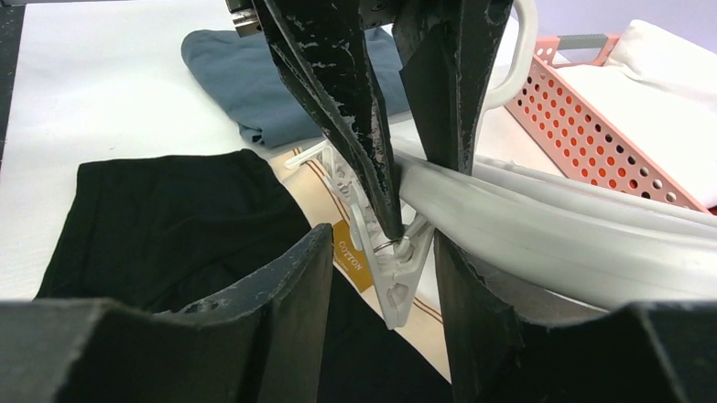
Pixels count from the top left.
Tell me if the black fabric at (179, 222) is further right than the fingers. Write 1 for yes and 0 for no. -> 0
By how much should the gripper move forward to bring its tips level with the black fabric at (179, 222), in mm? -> 88 mm
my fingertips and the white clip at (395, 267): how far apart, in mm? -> 15 mm
